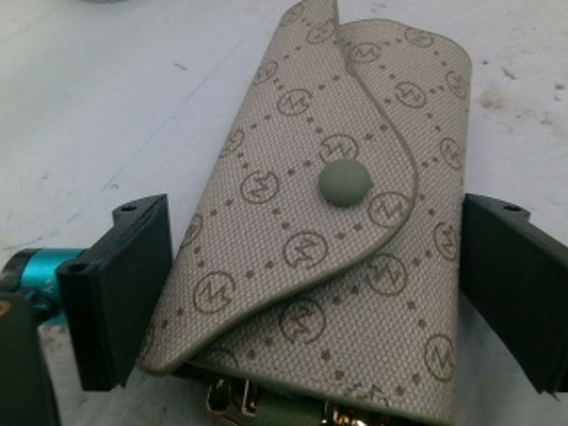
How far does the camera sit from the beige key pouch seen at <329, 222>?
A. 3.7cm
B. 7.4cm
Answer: B. 7.4cm
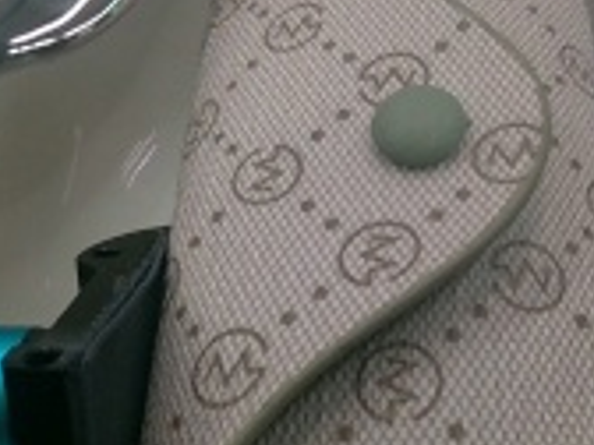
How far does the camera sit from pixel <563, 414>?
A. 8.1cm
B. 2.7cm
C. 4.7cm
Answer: A. 8.1cm
